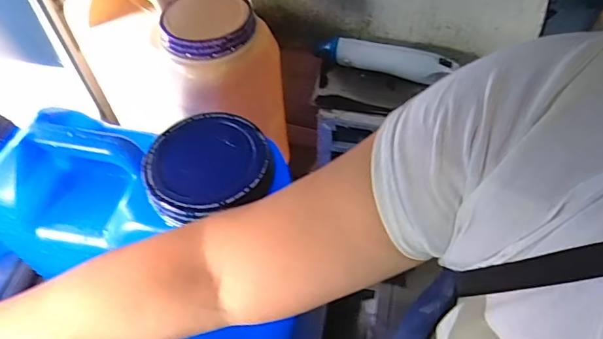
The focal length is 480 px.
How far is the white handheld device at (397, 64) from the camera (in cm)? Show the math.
Edges: (322, 43), (450, 73)
Physical size ≈ 20.0 cm
Apparent size = √((450 - 322)² + (73 - 43)²) = 131 px
Distance = focal length · physical size / apparent size = 480 · 20.0 / 131 = 73.3 cm
